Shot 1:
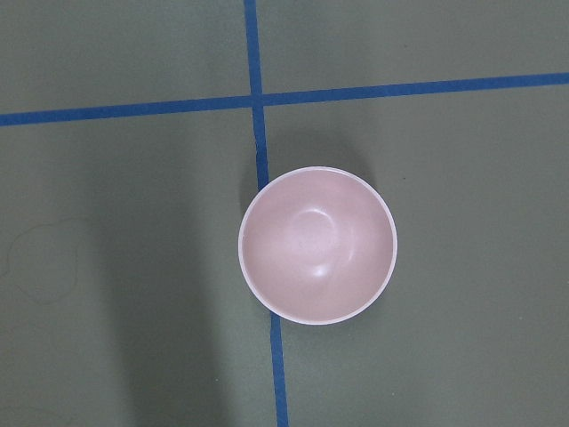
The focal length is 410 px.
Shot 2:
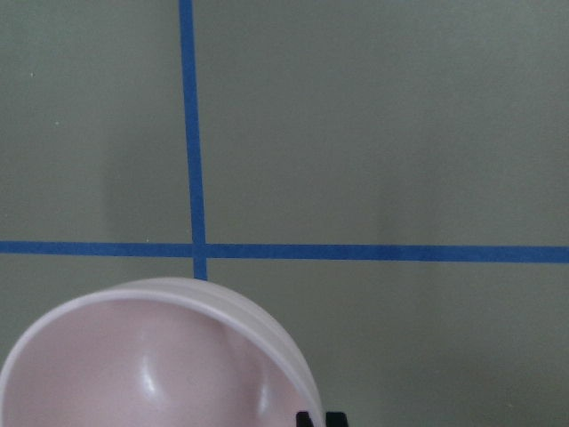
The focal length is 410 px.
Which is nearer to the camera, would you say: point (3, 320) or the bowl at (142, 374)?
the bowl at (142, 374)

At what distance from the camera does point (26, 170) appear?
313 mm

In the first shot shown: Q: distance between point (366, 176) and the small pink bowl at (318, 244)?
76 mm

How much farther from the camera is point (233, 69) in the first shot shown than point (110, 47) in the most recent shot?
68 mm

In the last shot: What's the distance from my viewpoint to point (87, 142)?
300 mm

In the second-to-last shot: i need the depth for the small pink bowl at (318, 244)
365 mm

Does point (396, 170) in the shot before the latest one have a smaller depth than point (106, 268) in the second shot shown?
no

